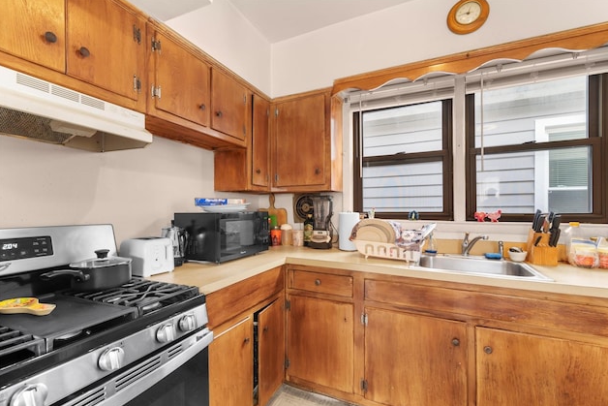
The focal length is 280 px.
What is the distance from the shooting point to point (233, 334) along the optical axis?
1.35 meters

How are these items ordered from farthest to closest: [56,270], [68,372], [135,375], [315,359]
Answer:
[315,359] → [56,270] → [135,375] → [68,372]

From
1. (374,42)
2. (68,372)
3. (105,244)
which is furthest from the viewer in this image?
(374,42)

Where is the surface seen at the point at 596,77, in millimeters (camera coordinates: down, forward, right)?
(-802, 1743, 1865)

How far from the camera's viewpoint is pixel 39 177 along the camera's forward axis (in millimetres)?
1214

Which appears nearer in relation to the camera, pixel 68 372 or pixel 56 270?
pixel 68 372

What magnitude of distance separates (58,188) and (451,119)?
2.50m

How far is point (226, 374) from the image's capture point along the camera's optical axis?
1.29m

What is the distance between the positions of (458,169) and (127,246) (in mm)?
2207

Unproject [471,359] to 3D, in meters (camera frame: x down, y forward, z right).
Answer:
(0.78, 1.37, 0.84)

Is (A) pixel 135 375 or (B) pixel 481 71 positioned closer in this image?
(A) pixel 135 375

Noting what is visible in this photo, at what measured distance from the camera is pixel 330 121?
2.18m

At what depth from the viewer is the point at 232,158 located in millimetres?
2116

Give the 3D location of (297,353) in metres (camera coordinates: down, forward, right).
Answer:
(0.98, 1.79, -0.04)

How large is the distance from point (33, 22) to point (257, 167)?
4.52 feet

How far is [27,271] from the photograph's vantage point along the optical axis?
3.53 ft

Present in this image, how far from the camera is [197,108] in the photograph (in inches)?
63.0

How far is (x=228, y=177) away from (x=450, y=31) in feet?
6.12

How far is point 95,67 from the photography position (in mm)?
1134

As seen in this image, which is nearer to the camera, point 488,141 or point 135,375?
point 135,375

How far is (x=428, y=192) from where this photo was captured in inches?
87.5

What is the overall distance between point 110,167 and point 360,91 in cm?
187

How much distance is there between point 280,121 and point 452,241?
1644 millimetres
